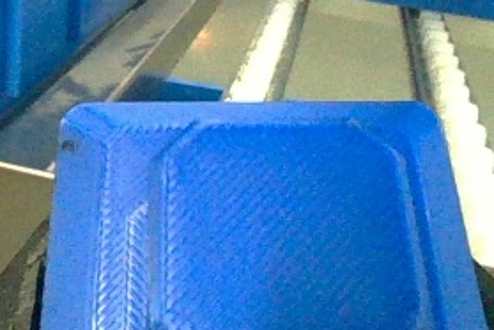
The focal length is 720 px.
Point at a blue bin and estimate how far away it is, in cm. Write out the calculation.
Position in the image: (262, 322)
Endpoints: (45, 298), (478, 298)
Span in pixels = 478 - 45 = 433 px
Physical span ~ 4.2 cm
Distance from the camera = focal length * physical span / span in pixels = 720 * 4.2 / 433 = 7.0 cm
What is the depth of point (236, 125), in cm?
7.5
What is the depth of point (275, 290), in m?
0.065
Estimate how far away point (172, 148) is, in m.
0.073
